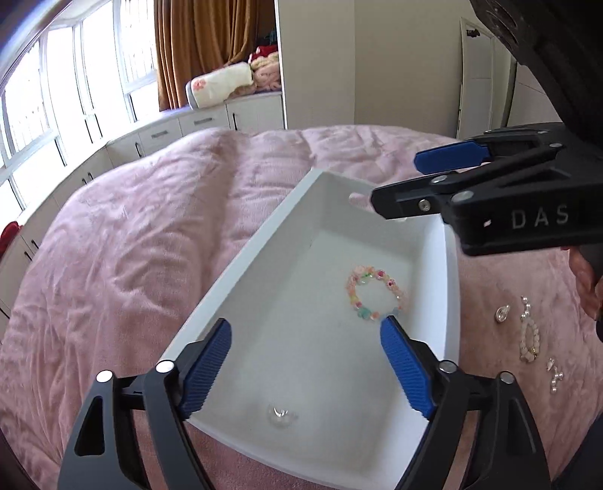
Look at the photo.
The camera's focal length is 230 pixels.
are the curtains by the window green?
No, they're brown.
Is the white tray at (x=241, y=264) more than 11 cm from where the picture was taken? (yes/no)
yes
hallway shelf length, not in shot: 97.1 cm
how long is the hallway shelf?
97.1 cm
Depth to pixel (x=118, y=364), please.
17.5 cm
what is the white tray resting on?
A pink blanket
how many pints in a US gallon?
8 pints
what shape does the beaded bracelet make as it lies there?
It makes a round, closed loop.
